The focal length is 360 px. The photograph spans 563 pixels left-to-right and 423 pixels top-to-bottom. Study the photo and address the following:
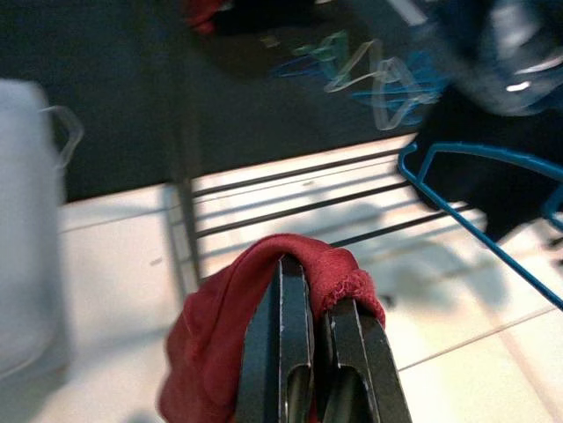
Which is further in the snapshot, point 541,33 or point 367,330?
point 541,33

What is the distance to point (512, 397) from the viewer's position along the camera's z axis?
81.8 cm

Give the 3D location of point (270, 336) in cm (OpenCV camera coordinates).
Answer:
(-0.2, 2.5, 7.2)

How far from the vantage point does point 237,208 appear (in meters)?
1.01

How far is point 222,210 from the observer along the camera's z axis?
100.1 cm

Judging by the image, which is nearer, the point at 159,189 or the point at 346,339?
the point at 346,339

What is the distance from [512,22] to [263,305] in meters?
0.51

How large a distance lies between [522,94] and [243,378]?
1.696 feet

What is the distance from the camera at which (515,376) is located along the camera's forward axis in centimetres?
84.3

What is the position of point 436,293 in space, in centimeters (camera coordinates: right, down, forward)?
(41.5, 22.4, 94.4)

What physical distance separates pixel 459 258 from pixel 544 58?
2.264 ft

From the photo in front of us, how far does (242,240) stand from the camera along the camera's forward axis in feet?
3.16

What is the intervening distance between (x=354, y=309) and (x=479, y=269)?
108.3cm

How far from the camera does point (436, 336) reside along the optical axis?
2.895 feet

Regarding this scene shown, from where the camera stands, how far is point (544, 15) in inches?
17.11

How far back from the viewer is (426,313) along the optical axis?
911 millimetres

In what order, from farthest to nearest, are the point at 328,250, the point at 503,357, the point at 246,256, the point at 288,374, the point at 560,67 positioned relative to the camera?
the point at 503,357
the point at 560,67
the point at 246,256
the point at 328,250
the point at 288,374
